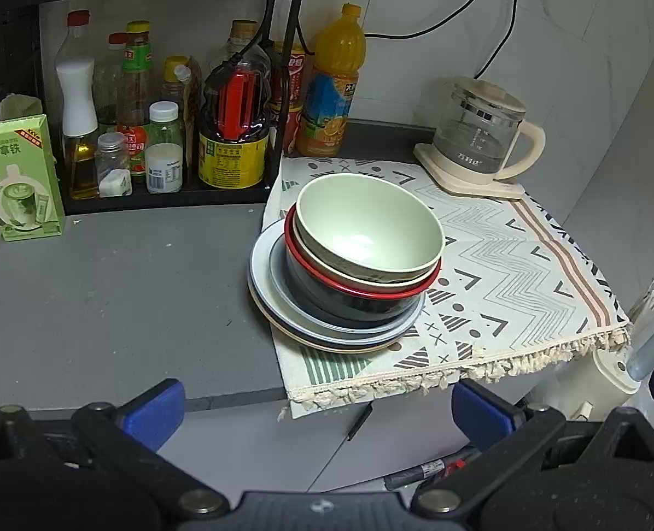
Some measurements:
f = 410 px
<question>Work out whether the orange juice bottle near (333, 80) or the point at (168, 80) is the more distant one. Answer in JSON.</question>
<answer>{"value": "orange juice bottle near (333, 80)"}</answer>
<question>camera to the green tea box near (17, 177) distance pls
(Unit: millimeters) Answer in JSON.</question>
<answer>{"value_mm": 378}</answer>
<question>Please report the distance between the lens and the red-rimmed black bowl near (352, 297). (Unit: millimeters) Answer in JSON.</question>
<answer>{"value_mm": 370}</answer>
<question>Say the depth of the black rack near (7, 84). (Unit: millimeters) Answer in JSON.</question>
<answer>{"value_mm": 428}</answer>
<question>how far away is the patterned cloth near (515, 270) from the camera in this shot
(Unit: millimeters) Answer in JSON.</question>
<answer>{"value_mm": 604}</answer>
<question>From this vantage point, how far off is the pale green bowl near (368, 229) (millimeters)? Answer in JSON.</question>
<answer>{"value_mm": 457}</answer>
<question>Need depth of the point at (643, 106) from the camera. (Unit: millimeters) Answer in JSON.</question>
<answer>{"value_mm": 921}</answer>
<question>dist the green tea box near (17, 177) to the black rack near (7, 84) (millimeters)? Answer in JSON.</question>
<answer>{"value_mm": 209}</answer>
